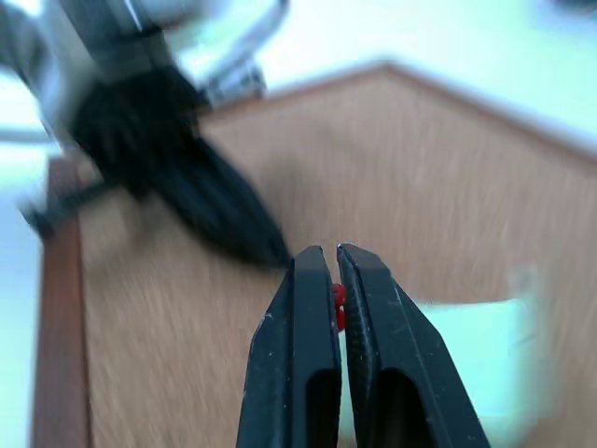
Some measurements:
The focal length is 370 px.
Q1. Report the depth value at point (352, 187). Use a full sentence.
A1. The camera sees point (352, 187) at a depth of 19.9 centimeters.

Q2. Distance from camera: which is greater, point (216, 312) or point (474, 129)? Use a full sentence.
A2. Seen from the camera, of point (216, 312) and point (474, 129) the further one is point (474, 129).

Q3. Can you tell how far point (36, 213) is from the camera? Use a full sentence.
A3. Point (36, 213) has a depth from the camera of 16.0 centimeters.

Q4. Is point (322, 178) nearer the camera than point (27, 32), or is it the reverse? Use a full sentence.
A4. Measured from the camera, the closer of point (322, 178) and point (27, 32) is point (27, 32).

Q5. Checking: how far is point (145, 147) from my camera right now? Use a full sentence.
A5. Point (145, 147) sits 16.2 centimeters from the camera.

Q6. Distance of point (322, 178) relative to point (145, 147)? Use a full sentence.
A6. The direct distance between point (145, 147) and point (322, 178) works out to 9.3 centimeters.

